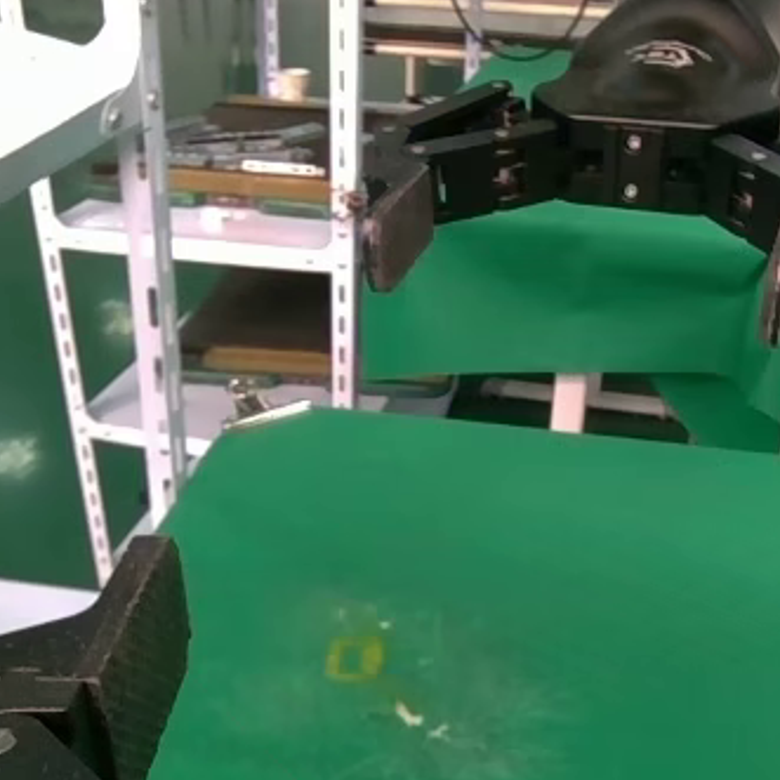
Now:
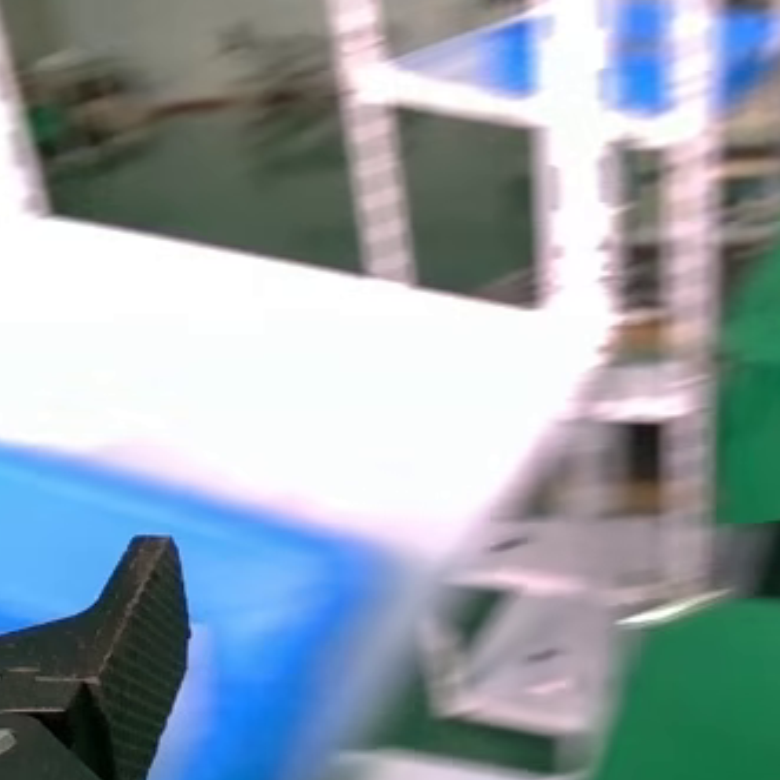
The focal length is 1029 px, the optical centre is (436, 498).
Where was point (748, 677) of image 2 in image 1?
[314, 468]
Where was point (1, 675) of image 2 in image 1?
on the gripper
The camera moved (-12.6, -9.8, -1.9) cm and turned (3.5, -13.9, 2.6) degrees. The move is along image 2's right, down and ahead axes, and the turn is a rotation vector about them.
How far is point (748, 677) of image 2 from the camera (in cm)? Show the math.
Match in image 1: (314, 468)
Lens distortion: small
Without the rotation = (314, 468) rotated by (-3.5, 13.9, -2.6) degrees = (565, 531)
Disparity in x = 565 − 748 = -183 px
Pixels from centre = 565 − 436 = 129 px
Depth = (focal length × move right − pixels from centre × move ahead) / disparity = (1029 × (-12.6) − 129 × (-1.9)) / (-183) = (-12965.4 − (-245.1)) / (-183) = -12720.3 / (-183) = 69.5 cm
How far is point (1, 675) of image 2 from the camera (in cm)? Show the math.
Match in image 1: it moves with the camera, so can't triangulate
Estimated depth ≈ 11.9 cm
